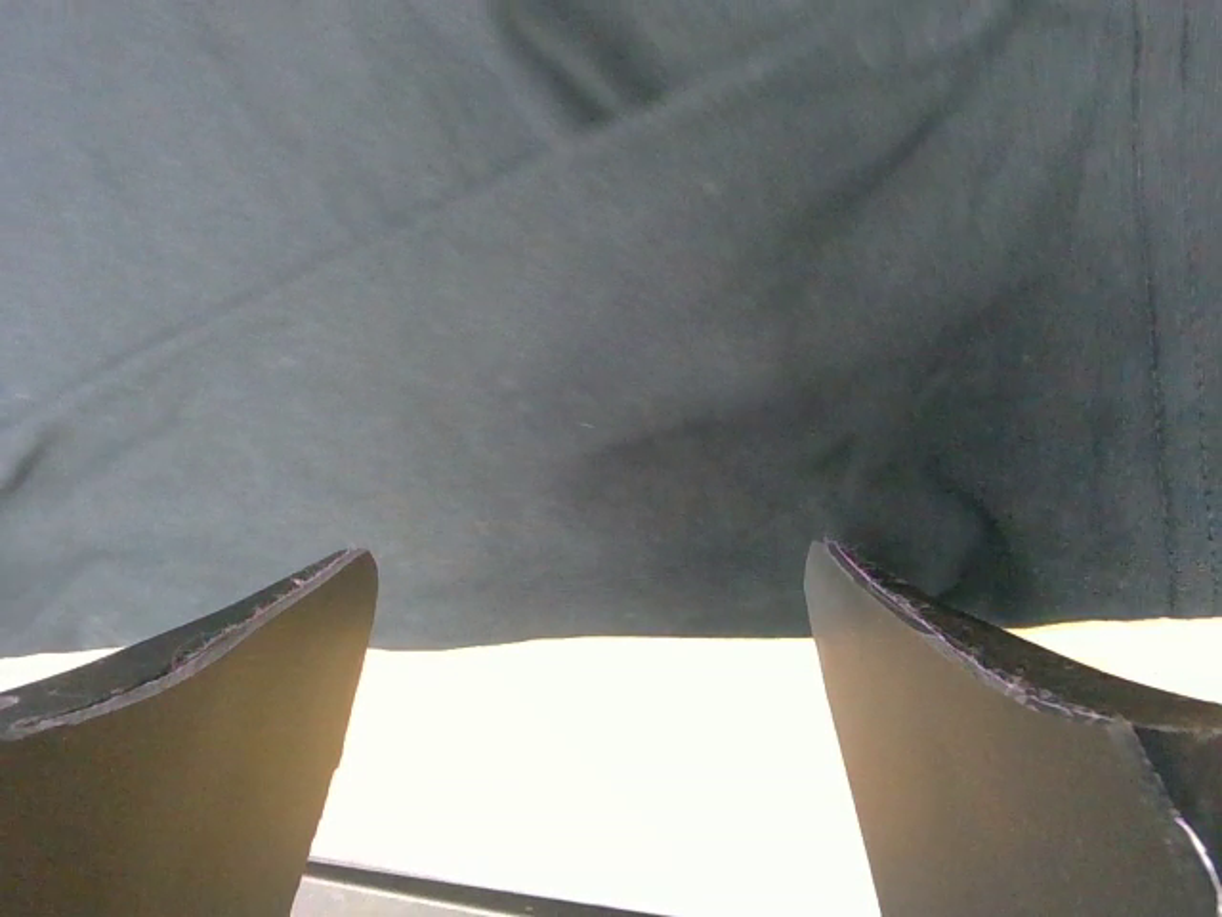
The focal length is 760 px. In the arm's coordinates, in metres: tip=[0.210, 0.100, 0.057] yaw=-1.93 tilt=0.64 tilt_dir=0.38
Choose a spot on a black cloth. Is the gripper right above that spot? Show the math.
Black cloth: pixel (579, 306)
Where the gripper would land: (661, 489)
Gap right in the picture ≈ -0.019 m
Gap up in the picture ≈ 0.042 m
Picture right, in the arm's axes = (cos(yaw), sin(yaw)) = (cos(-1.93), sin(-1.93)) = (-0.352, -0.936)
Picture up, in the arm's axes = (-sin(yaw), cos(yaw)) = (0.936, -0.352)
Move = gap right × picture right + gap up × picture up = -0.019 × (-0.352, -0.936) + 0.042 × (0.936, -0.352) = (0.046, 0.003) m
Target = tip + move = (0.210, 0.100) + (0.046, 0.003) = (0.256, 0.103) m
Length of the move = √(0.046² + 0.003²) = 0.046 m
Lined up (within 0.02 m)? 0.046 ≥ 0.02, so no
